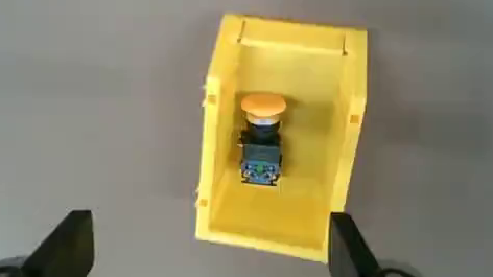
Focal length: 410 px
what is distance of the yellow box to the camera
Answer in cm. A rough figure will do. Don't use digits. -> Thirty-six centimetres.
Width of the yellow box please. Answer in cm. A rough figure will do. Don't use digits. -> Eleven centimetres.
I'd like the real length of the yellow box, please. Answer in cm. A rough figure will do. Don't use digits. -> Nineteen centimetres.
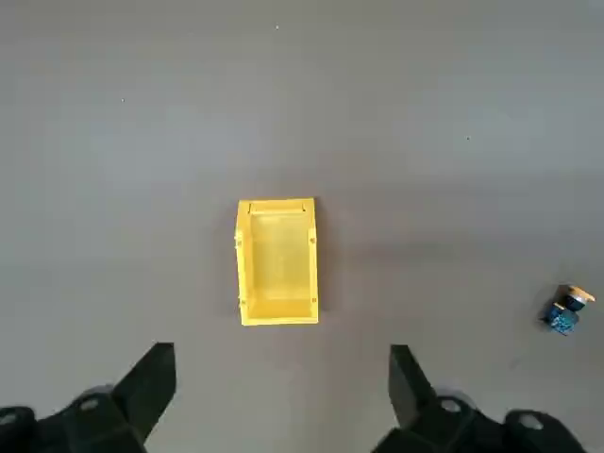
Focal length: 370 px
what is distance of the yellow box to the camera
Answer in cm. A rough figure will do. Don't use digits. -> Fifty-nine centimetres.
